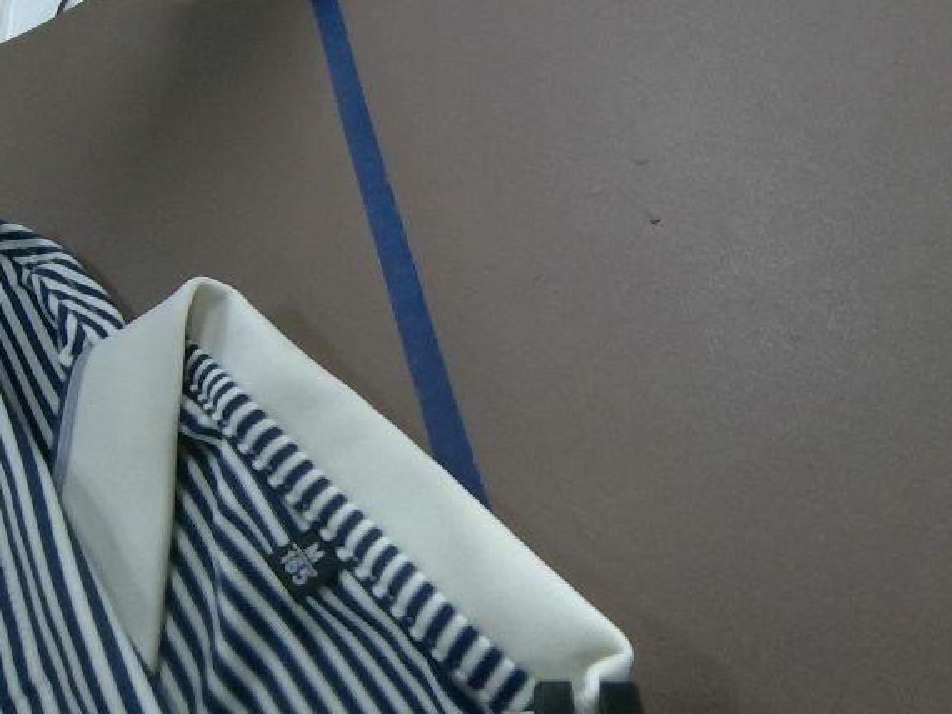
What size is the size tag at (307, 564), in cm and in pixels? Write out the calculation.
Physical span ≈ 1.3 cm
Opposite edges: (282, 580), (330, 550)
Apparent span = √((330 − 282)² + (580 − 550)²) = 57 px
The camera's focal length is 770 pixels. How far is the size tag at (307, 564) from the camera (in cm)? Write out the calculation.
Distance = focal length × physical span ÷ apparent span = 770 × 1.3 ÷ 57 = 17.6 cm
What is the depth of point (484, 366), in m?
0.210
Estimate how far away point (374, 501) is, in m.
0.183
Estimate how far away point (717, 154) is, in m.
0.224
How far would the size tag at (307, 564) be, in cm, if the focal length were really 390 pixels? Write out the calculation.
Distance = focal length × physical span ÷ apparent span = 390 × 1.3 ÷ 57 = 8.9 cm
